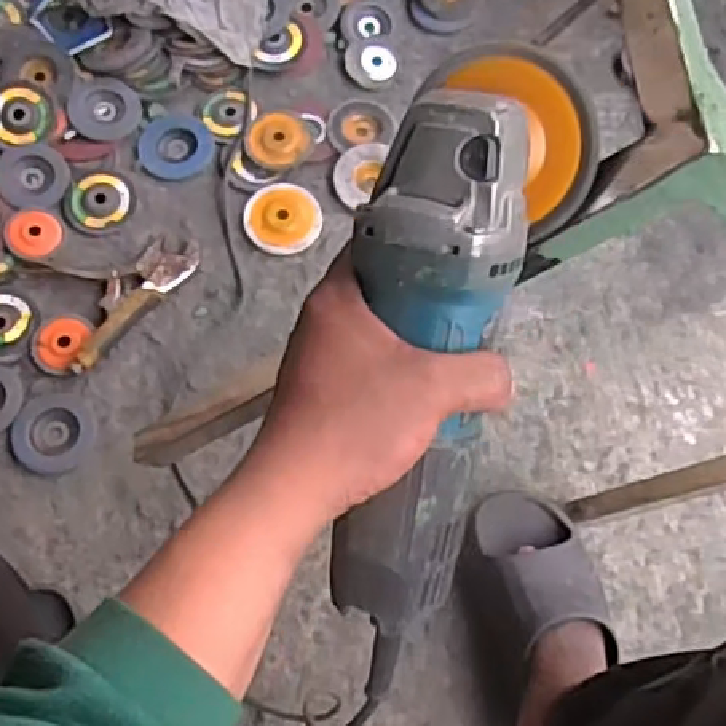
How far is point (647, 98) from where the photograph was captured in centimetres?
41.1

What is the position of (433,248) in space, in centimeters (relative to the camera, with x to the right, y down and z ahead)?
(2.8, -4.7, 37.1)

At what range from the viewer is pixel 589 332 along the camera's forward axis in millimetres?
1083

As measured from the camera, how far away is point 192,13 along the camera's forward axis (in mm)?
1192

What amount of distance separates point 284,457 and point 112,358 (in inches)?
29.50

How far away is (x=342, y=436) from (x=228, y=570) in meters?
0.07

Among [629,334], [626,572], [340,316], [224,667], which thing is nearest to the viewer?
[224,667]

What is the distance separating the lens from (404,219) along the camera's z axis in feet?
1.23

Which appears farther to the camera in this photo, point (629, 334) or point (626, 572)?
point (629, 334)

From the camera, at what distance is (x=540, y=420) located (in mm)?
1045

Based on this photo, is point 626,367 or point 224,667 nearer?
point 224,667

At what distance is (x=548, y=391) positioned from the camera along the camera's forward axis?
1.06m

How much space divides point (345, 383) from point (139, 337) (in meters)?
0.74

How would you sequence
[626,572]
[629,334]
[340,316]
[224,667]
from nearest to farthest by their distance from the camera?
[224,667] < [340,316] < [626,572] < [629,334]

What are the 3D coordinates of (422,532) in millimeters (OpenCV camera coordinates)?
(26, 76, 419)

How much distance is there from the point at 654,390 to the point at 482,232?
75.7cm

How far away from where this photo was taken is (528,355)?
42.35 inches

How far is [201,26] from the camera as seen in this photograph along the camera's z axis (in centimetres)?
119.4

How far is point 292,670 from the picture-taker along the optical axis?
936 millimetres

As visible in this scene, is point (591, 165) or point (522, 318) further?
point (522, 318)

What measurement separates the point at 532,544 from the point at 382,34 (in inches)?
28.72

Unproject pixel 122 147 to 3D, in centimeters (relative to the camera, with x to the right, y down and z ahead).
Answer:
(-31.7, -28.4, 116.8)

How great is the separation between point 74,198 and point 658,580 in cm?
81.1
